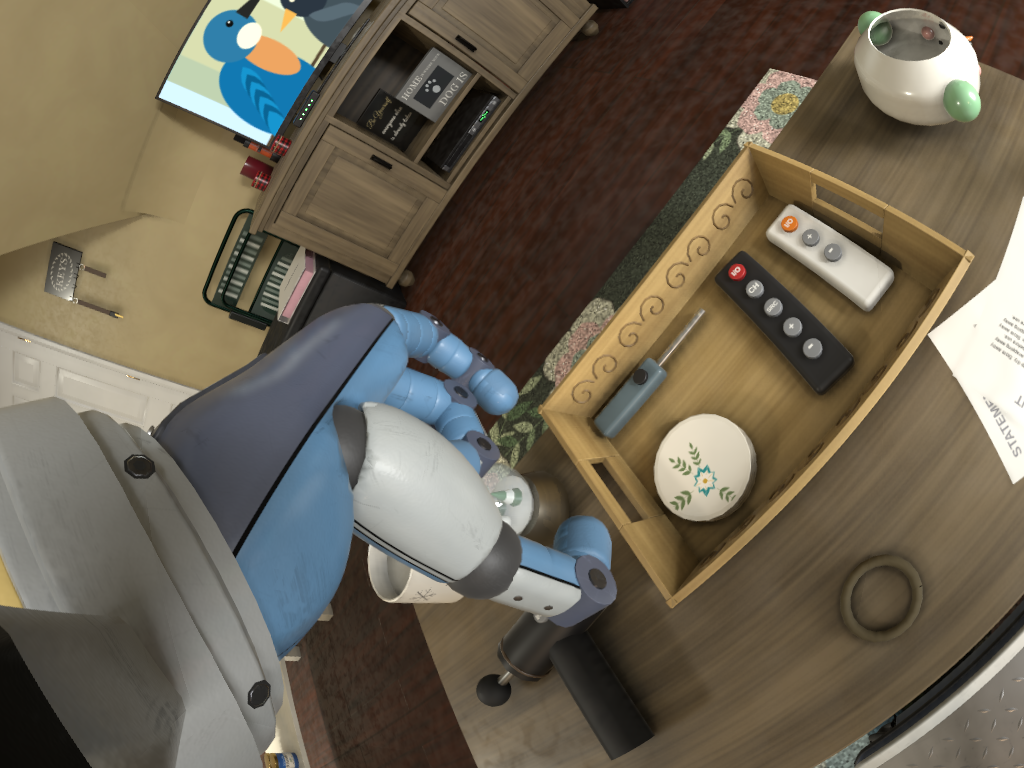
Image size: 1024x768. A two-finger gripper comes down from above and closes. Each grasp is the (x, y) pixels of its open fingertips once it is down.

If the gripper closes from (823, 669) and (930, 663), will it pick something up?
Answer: No

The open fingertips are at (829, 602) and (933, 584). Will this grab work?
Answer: Yes

